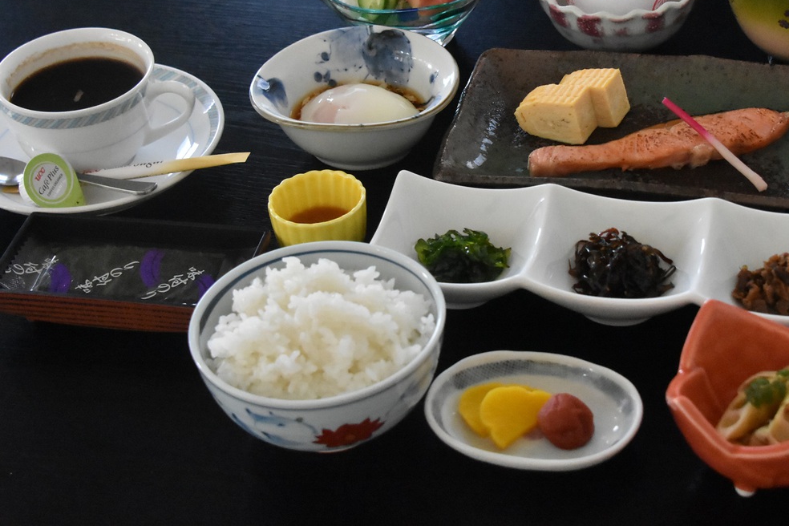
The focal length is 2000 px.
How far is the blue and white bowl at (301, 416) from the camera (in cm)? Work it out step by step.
Endpoints: (187, 340), (443, 340)
Actual size: about 13.5 cm
Size in the image = 443 - 187 = 256 px
Distance from the camera = focal length * actual size / size in the image = 2000 * 13.5 / 256 = 105.5 cm
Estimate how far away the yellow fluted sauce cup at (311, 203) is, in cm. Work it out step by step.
Endpoints: (267, 207), (366, 207)
Actual size: about 5.9 cm
Size in the image = 366 - 267 = 99 px
Distance from the camera = focal length * actual size / size in the image = 2000 * 5.9 / 99 = 119.2 cm
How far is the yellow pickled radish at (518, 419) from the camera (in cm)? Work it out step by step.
Endpoints: (482, 400), (548, 399)
Actual size: about 3.6 cm
Size in the image = sqrt((548 - 482)^2 + (400 - 399)^2) = 66 px
Distance from the camera = focal length * actual size / size in the image = 2000 * 3.6 / 66 = 109.1 cm
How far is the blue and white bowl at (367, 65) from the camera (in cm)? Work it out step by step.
Endpoints: (249, 88), (458, 87)
Actual size: about 13.5 cm
Size in the image = sqrt((458 - 249)^2 + (88 - 87)^2) = 209 px
Distance from the camera = focal length * actual size / size in the image = 2000 * 13.5 / 209 = 129.2 cm
